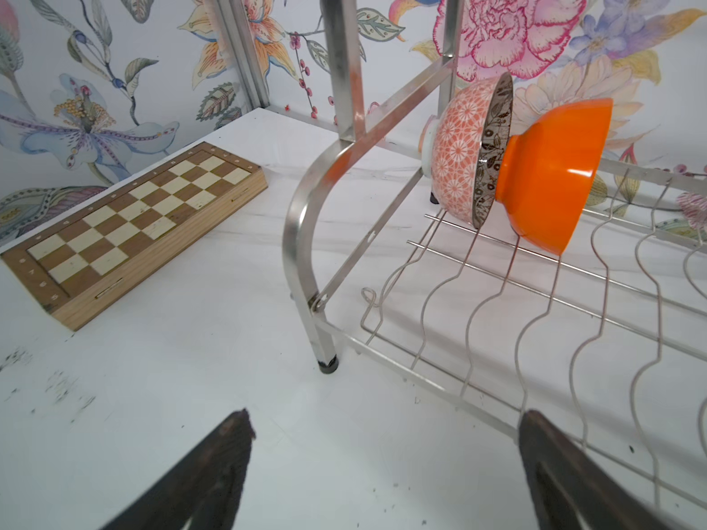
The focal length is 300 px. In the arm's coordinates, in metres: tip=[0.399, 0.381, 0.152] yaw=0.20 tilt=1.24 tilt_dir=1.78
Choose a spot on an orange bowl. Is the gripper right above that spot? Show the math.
Orange bowl: at (550, 162)
Spot straight below the gripper: (391, 504)
Error right in the picture ≈ 0.113 m
Error up in the picture ≈ 0.159 m
Picture right, in the arm's axes = (cos(yaw), sin(yaw)) = (cos(0.20), sin(0.20)) = (0.980, 0.199)
Picture up, in the arm's axes = (-sin(yaw), cos(yaw)) = (-0.199, 0.980)
Move = error right × picture right + error up × picture up = 0.113 × (0.980, 0.199) + 0.159 × (-0.199, 0.980) = (0.079, 0.178) m
Target = tip + move = (0.399, 0.381) + (0.079, 0.178) = (0.478, 0.559) m
Length of the move = √(0.079² + 0.178²) = 0.195 m
Lined up (within 0.02 m)? 0.195 ≥ 0.02, so no
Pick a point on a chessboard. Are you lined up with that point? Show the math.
Chessboard: at (81, 263)
Spot straight below the gripper: (391, 504)
Error right in the picture ≈ -0.289 m
Error up in the picture ≈ 0.165 m
Picture right, in the arm's axes = (cos(yaw), sin(yaw)) = (cos(0.20), sin(0.20)) = (0.980, 0.199)
Picture up, in the arm's axes = (-sin(yaw), cos(yaw)) = (-0.199, 0.980)
Move = error right × picture right + error up × picture up = -0.289 × (0.980, 0.199) + 0.165 × (-0.199, 0.980) = (-0.316, 0.104) m
Target = tip + move = (0.399, 0.381) + (-0.316, 0.104) = (0.083, 0.485) m
Length of the move = √((-0.316)² + 0.104²) = 0.333 m
Lined up (within 0.02 m)? 0.333 ≥ 0.02, so no
